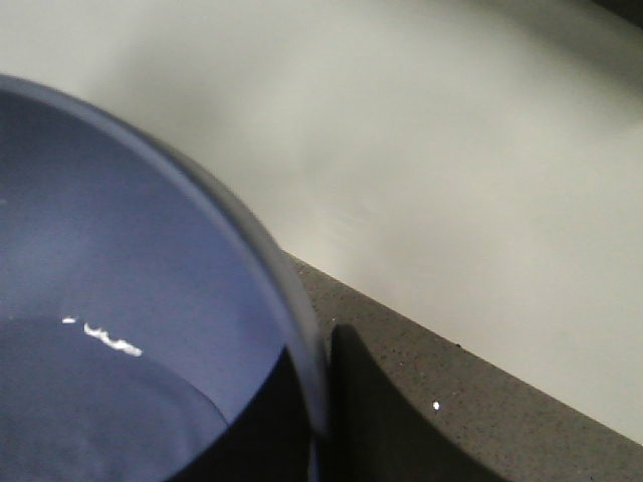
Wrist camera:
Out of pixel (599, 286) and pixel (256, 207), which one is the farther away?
pixel (256, 207)
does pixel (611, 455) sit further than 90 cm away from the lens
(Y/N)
N
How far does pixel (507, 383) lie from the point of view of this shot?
~43.2 cm
